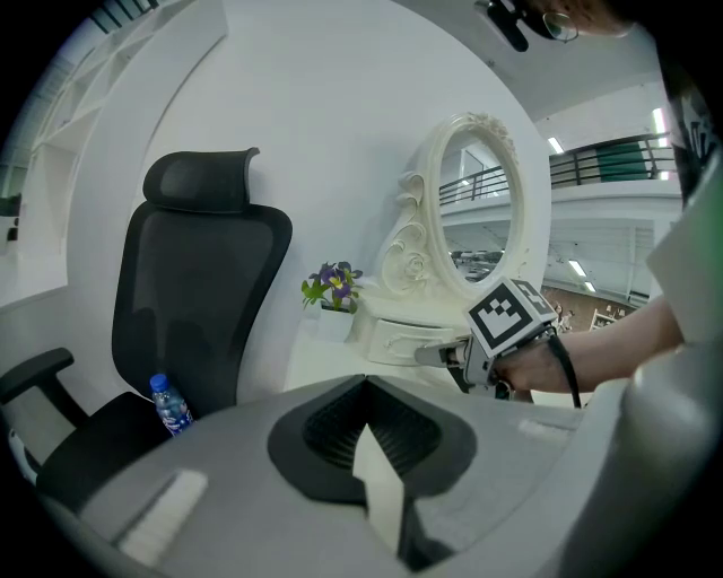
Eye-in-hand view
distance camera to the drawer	31 centimeters
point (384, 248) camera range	40 centimeters
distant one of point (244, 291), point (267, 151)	point (267, 151)
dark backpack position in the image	not in the image
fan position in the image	not in this picture
